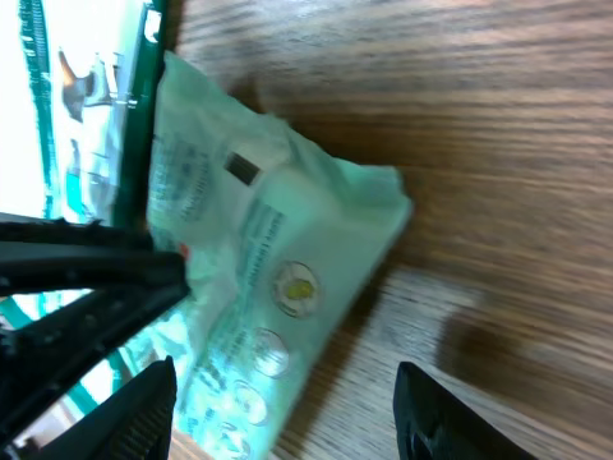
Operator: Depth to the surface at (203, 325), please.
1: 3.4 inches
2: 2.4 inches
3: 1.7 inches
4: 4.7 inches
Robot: 4
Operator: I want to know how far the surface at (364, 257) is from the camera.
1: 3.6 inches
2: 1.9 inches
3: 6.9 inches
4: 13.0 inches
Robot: 1
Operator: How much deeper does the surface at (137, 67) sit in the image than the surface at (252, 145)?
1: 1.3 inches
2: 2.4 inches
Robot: 1
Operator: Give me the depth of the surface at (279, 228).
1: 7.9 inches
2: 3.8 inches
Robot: 2
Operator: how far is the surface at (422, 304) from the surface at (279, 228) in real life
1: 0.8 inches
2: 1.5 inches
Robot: 2
